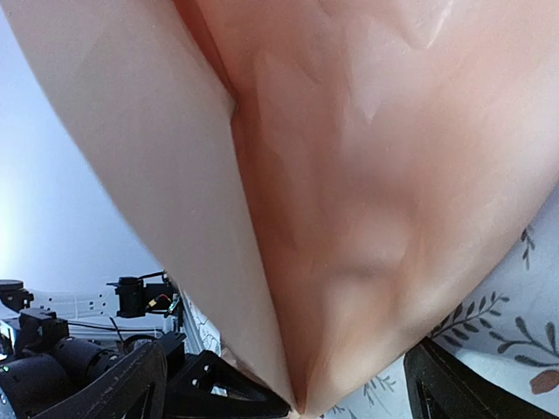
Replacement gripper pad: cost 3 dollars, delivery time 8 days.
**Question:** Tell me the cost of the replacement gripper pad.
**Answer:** The replacement gripper pad costs 3 dollars.

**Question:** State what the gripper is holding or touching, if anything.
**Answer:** The gripper appears to be holding the lower end of a thin, creased item.

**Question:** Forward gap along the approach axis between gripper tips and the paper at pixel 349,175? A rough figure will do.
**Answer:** 6 centimetres

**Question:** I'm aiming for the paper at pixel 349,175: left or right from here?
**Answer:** Right

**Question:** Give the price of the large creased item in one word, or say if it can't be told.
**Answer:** Unknown

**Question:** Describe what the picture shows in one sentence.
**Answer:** A large, creased, peach-coloured sheet-like item fills much of the view between dark gripper fingers, above a white surface with a leafy pattern, with black robotic equipment at the lower left.

